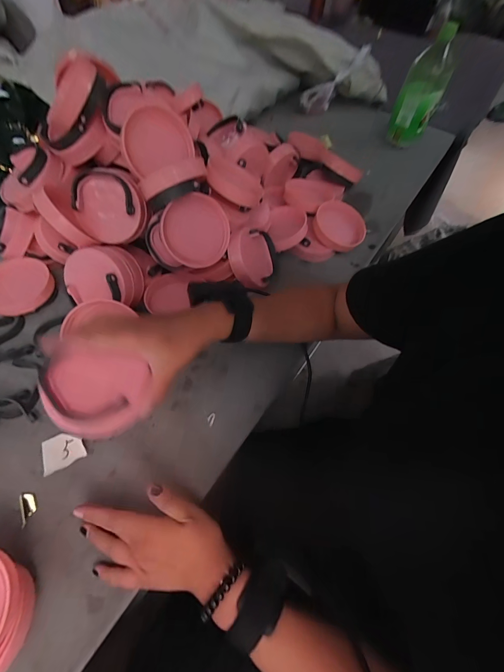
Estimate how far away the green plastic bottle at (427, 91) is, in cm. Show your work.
Endpoints: (453, 21), (397, 146)
True size ≈ 31.0 cm
Apparent size = √((453 - 397)² + (146 - 21)²) = 137 px
Focal length ≈ 300 px
Depth = focal length × true size / apparent size = 300 × 31.0 / 137 = 67.9 cm
